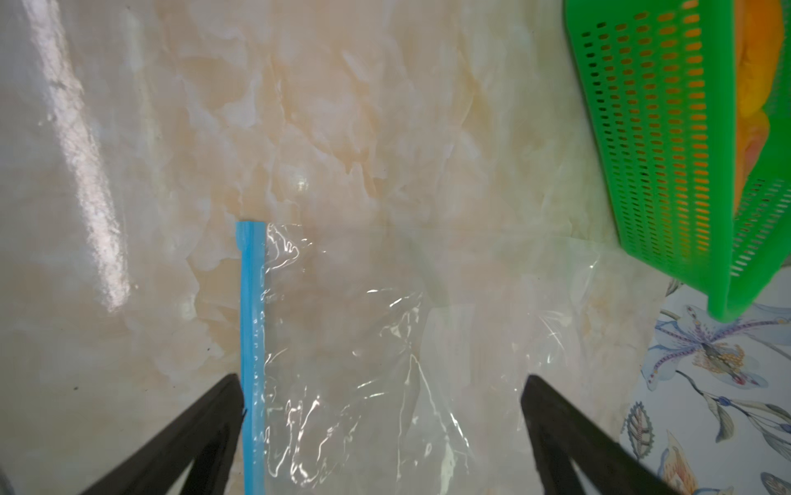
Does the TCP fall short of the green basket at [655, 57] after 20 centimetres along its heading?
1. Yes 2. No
2
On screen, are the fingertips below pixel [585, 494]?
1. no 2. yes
1
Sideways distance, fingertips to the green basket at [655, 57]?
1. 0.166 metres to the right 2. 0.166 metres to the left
1
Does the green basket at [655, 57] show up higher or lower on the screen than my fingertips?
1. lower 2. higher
2
